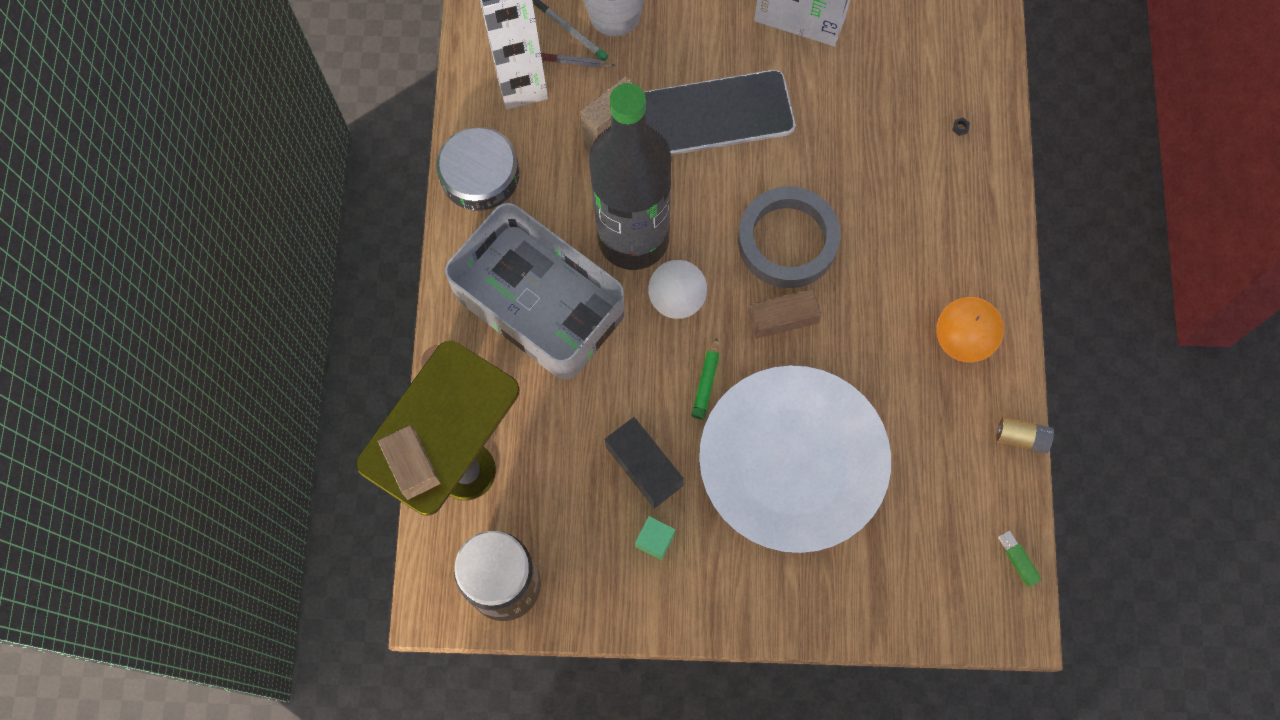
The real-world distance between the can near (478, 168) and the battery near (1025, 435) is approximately 0.62 m.
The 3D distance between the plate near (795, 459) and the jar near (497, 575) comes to 0.33 m.
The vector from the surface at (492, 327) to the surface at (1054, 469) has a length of 1.25 m.
